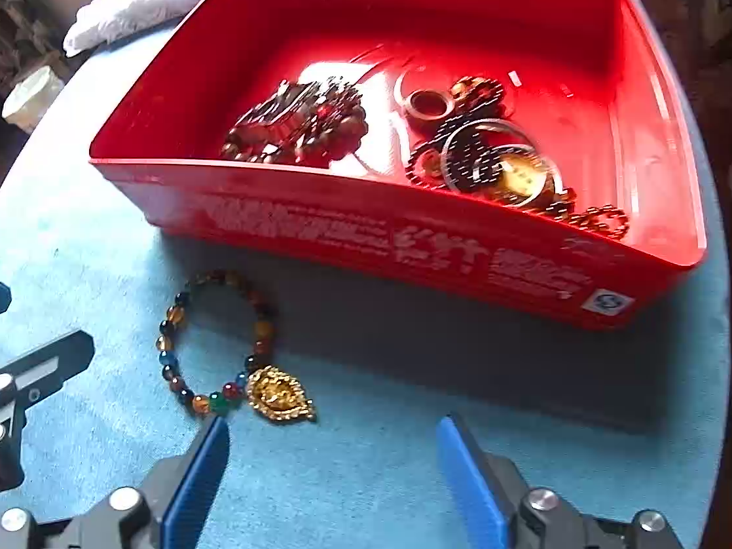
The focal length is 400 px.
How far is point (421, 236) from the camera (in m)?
0.131
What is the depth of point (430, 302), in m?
0.166
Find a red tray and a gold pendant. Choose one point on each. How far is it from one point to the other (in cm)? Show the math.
Red tray: pixel (365, 9), depth ~ 23.8 cm
Gold pendant: pixel (274, 394), depth ~ 16.2 cm
Offset in the image plane ~ 27.3 cm
Depth offset = 23.8 - 16.2 = 7.6 cm
Distance = sqrt(offset in the image plane**2 + depth offset**2) = sqrt(27.3**2 + 7.6**2) = 28.3 cm
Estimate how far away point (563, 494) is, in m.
0.131
